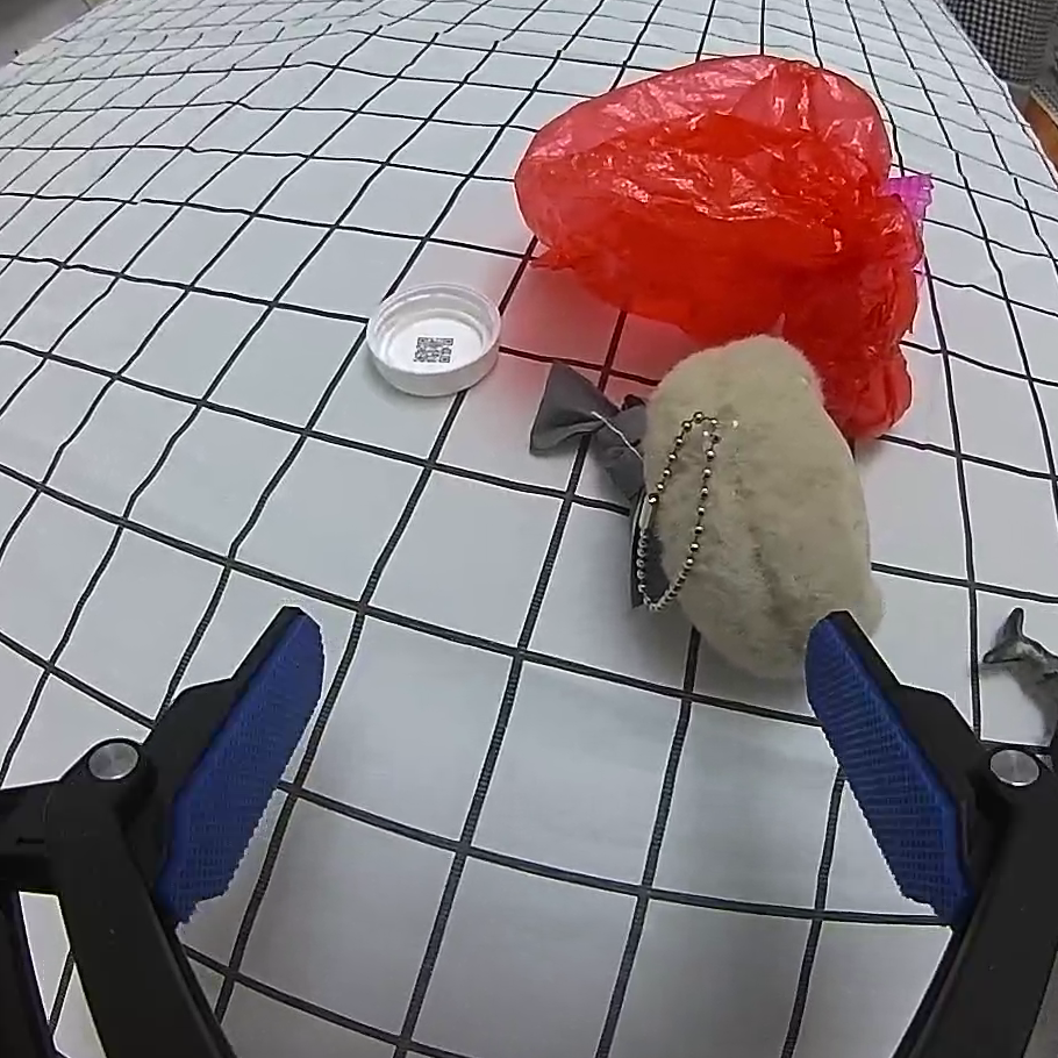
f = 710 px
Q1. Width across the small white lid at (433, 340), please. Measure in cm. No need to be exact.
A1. 4 centimeters.

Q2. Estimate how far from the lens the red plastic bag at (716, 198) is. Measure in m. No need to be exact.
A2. 0.15 meters.

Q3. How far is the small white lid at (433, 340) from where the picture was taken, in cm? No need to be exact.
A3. 22 centimeters.

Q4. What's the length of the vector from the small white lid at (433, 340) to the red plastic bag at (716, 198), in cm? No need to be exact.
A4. 10 centimeters.

